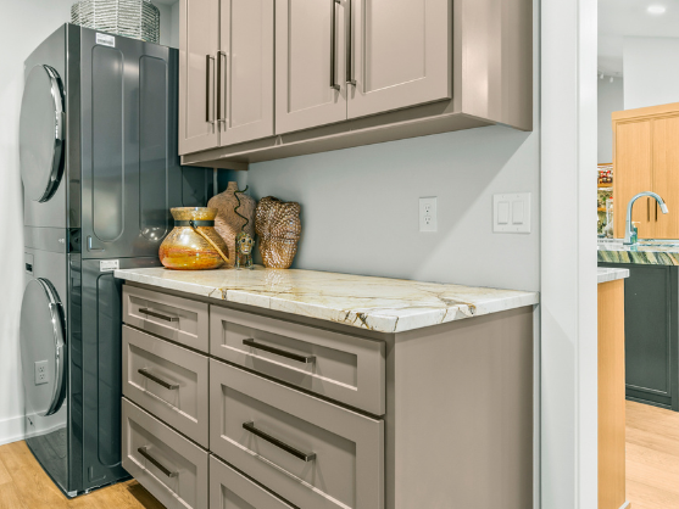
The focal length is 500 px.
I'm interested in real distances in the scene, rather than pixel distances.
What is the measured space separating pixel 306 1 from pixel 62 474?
1.96 metres

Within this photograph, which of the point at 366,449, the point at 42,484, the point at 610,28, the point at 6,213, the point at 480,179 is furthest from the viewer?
the point at 610,28

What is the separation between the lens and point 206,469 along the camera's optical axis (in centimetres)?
146

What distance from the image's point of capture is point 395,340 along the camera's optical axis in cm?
98

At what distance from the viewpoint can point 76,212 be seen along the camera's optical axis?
71.7 inches

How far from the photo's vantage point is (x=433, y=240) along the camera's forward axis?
1.62m

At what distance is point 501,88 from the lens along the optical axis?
1304 millimetres

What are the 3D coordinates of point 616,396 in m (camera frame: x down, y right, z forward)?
(0.48, 0.93, 1.77)

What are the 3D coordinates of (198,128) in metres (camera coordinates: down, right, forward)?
(-0.52, -0.58, 1.99)

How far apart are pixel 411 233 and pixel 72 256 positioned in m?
1.28

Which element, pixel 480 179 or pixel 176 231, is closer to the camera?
pixel 480 179

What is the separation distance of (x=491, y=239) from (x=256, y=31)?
107 centimetres

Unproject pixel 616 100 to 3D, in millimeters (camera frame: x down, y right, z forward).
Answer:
(-2308, 4107, 7804)

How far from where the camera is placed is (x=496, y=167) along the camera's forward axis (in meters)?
1.47

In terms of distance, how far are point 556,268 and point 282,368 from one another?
76cm

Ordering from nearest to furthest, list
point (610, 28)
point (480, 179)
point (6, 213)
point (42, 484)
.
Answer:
point (480, 179) < point (42, 484) < point (6, 213) < point (610, 28)

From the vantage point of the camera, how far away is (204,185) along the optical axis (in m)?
2.30

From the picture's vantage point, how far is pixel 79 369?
6.07ft

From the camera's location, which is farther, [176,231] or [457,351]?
[176,231]

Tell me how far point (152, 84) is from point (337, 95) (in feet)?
3.36

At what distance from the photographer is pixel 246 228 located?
7.43 ft

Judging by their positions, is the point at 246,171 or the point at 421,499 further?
the point at 246,171

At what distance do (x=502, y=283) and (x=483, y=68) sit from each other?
1.94 feet
